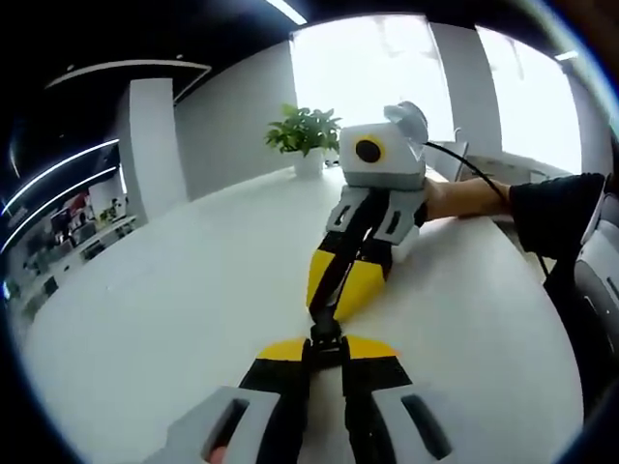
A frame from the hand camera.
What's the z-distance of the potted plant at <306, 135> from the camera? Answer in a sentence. The picture puts the potted plant at <306, 135> at a depth of 30.9 inches.
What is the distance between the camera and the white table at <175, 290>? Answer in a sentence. The range from the camera to the white table at <175, 290> is 8.1 inches.
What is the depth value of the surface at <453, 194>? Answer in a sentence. The z-distance from the camera to the surface at <453, 194> is 9.4 inches.
